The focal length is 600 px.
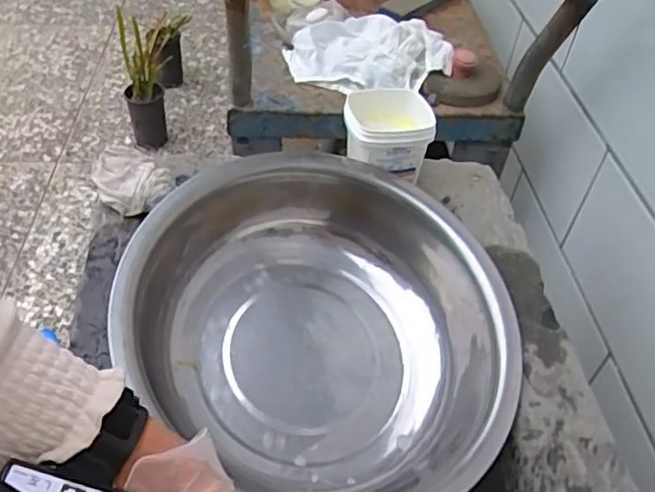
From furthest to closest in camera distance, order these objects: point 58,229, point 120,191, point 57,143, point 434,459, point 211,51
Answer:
point 211,51 > point 57,143 > point 58,229 > point 120,191 > point 434,459

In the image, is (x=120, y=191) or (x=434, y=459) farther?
(x=120, y=191)

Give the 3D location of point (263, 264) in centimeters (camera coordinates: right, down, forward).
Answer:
(-7.6, 2.2, 71.5)

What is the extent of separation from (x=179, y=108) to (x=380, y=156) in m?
1.56

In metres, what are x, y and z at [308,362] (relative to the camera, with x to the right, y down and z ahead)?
(-0.022, 0.127, 0.666)

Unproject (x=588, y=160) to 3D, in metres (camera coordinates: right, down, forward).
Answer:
(0.401, -0.132, 0.951)

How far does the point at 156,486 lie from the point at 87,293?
1.005 ft

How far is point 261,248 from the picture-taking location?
2.314 feet

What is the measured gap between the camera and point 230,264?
0.69 meters

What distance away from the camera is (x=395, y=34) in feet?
3.25

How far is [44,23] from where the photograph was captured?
245.9 centimetres

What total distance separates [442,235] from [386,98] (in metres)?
0.18

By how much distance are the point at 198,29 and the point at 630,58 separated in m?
2.07

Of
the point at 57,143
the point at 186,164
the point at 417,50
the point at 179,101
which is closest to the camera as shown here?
the point at 186,164

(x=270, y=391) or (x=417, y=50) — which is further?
(x=417, y=50)

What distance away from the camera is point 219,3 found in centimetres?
270.3

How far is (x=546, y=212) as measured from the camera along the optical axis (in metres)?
1.08

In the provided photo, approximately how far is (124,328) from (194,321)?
12.7cm

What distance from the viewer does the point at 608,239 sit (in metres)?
0.92

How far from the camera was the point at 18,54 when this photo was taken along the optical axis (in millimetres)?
2245

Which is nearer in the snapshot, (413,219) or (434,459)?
(434,459)

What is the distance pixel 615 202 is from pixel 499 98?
226mm

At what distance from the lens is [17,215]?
5.457 ft
